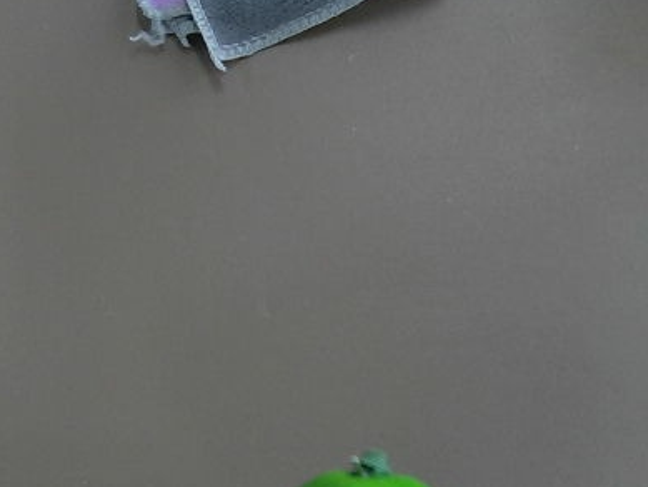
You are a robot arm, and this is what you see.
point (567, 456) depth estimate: 28 centimetres
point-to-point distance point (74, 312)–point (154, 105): 9 centimetres
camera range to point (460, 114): 31 centimetres
